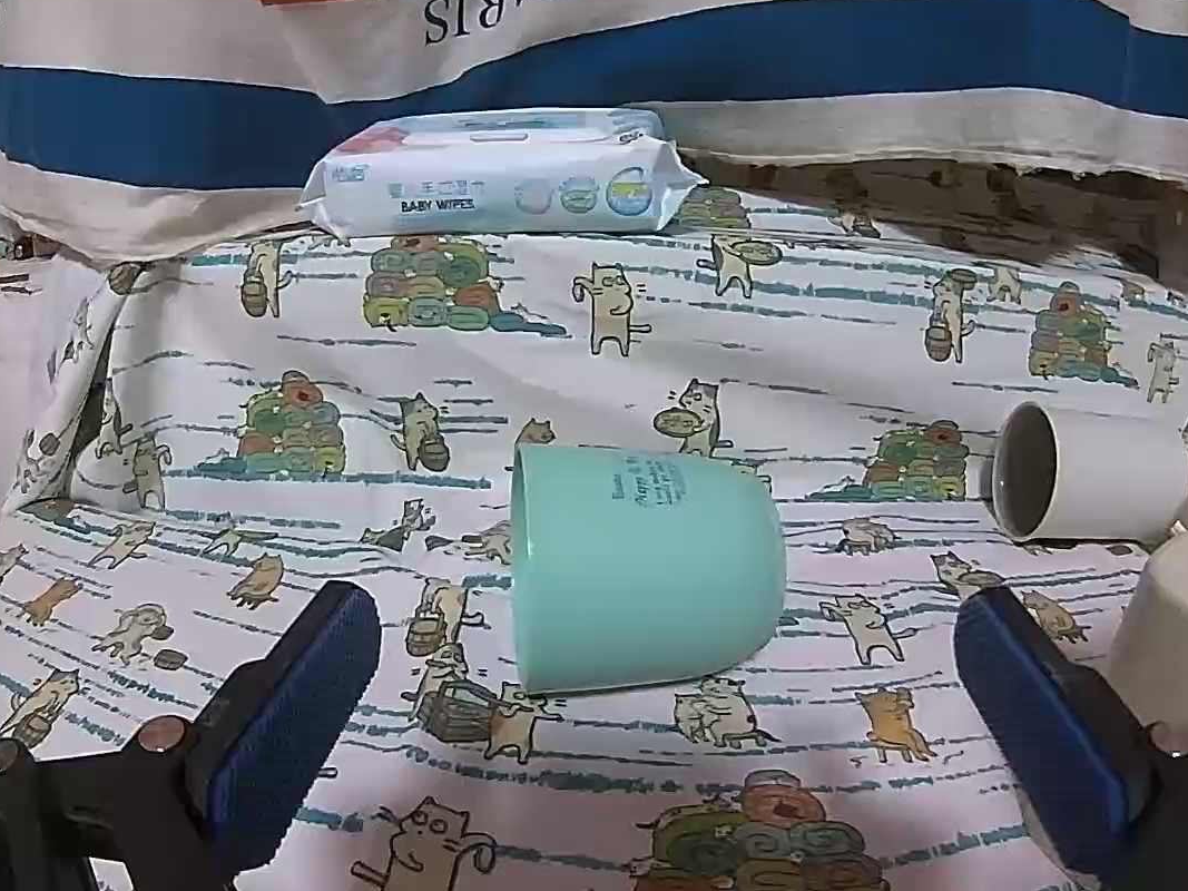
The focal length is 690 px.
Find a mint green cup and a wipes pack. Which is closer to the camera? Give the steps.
Mint green cup: at (644, 563), depth ≈ 21.0 cm
Wipes pack: at (508, 170), depth ≈ 33.6 cm
Depths: 21.0 < 33.6
Closer to the camera: mint green cup
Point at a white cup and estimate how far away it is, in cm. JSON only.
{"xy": [1070, 472], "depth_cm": 32.1}
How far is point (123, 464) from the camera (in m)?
0.331
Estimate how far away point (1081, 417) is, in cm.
34.1
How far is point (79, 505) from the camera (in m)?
0.313
